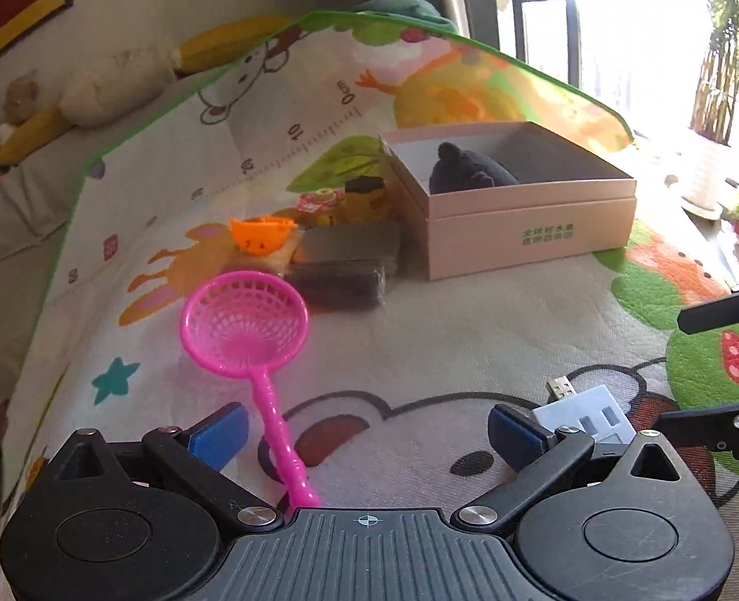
What's the distance to pixel (283, 370) from the camera position?
[1] 11.6 cm
[2] 23.2 cm
=> [2] 23.2 cm
Tell me the distance from the viewpoint to pixel (159, 551).
[1] 24.8 cm
[2] 13.9 cm
[3] 7.8 cm
[4] 4.4 cm
=> [4] 4.4 cm
What's the distance between pixel (343, 479) and pixel (207, 457)?
[1] 4.5 cm
[2] 6.4 cm
[3] 9.2 cm
[4] 3.2 cm
=> [3] 9.2 cm
